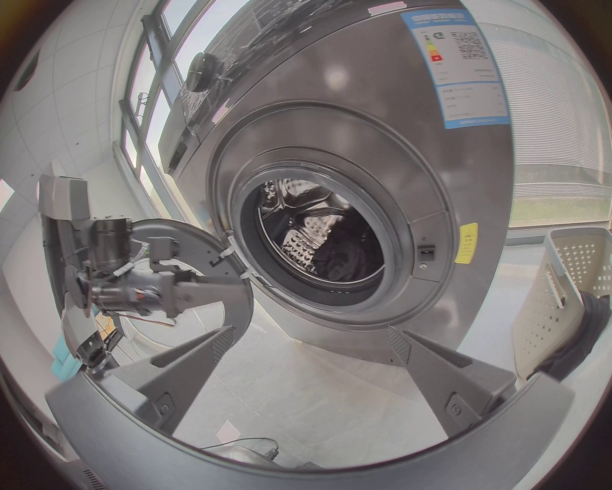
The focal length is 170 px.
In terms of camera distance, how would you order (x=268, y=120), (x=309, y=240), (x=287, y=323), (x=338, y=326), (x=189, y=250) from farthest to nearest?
1. (x=309, y=240)
2. (x=287, y=323)
3. (x=338, y=326)
4. (x=189, y=250)
5. (x=268, y=120)

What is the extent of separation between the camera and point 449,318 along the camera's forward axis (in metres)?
0.209

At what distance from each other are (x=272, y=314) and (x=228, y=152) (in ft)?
1.694

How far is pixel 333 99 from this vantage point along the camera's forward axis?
4.78 inches

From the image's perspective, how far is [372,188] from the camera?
0.168 meters

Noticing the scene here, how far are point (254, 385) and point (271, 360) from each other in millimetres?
130

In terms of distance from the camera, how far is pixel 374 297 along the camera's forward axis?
0.268 metres

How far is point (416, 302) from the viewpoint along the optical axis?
22.9cm

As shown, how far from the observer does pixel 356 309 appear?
313mm

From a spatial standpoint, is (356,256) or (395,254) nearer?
(395,254)

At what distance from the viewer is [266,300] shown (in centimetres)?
49.3

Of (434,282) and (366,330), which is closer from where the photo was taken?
(434,282)

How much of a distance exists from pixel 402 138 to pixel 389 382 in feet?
2.002

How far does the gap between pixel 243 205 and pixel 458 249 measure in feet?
1.074

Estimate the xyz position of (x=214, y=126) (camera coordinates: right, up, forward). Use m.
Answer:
(-0.133, 0.171, 0.190)

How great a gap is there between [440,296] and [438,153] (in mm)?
197

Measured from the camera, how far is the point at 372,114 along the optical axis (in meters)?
0.117

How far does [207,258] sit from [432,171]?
1.394ft

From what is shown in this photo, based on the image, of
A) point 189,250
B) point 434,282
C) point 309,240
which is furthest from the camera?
point 309,240

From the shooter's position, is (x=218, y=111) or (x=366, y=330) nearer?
(x=218, y=111)

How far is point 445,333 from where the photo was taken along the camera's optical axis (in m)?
0.234

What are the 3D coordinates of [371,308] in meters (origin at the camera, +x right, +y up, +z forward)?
(0.122, -0.120, 0.289)

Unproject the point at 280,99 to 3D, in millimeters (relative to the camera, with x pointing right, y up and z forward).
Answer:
(-27, 154, 138)
